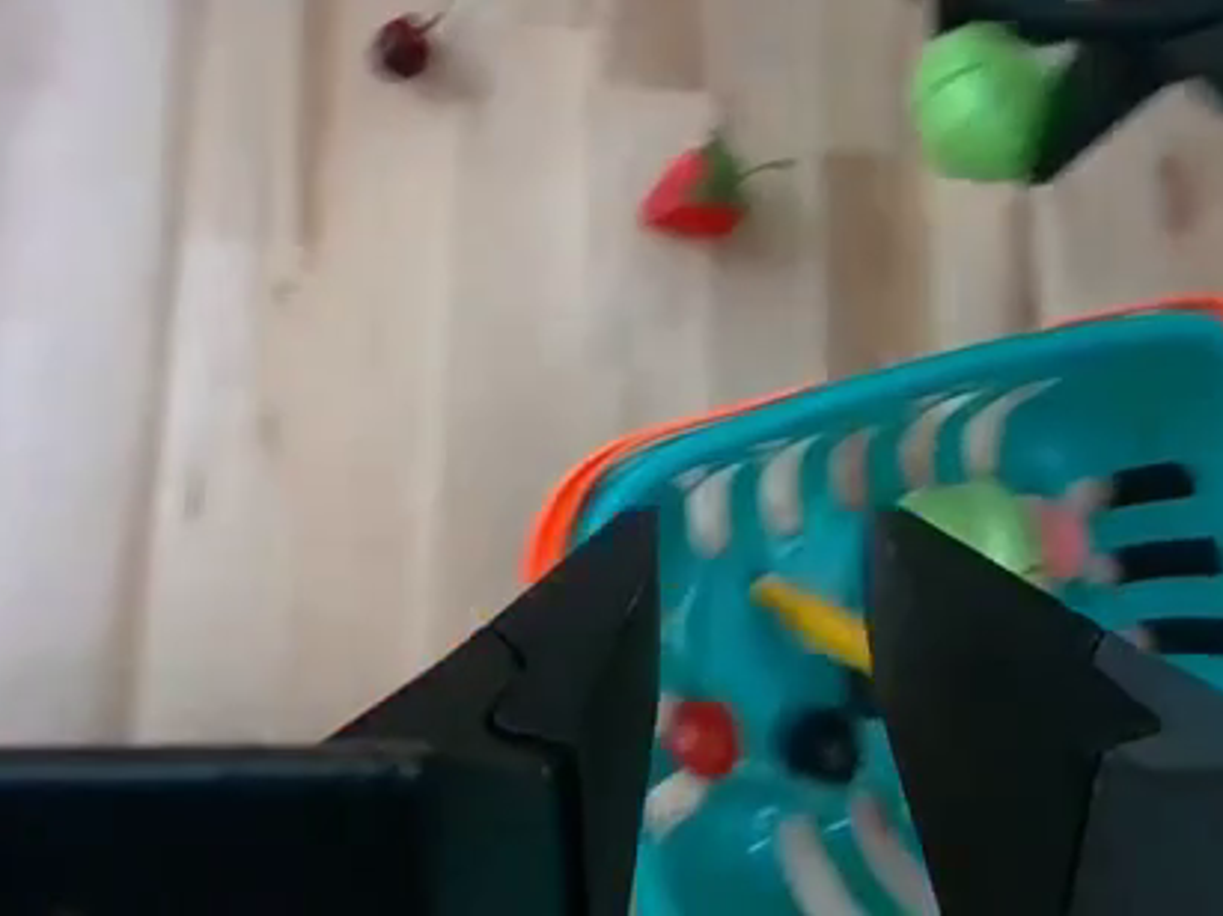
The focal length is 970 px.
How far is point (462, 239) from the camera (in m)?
0.340
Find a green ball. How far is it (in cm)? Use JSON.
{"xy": [977, 87], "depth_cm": 29.4}
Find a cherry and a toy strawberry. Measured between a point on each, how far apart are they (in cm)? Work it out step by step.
Cherry: at (700, 736), depth ≈ 30.4 cm
Toy strawberry: at (694, 206), depth ≈ 33.1 cm
Gap across the image ≈ 17.2 cm
Depth gap = 33.1 - 30.4 = 2.7 cm
Distance = √(gap across the image² + depth gap²) = √(17.2² + 2.7²) = 17.4 cm
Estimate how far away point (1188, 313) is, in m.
0.274
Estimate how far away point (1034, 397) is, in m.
0.336
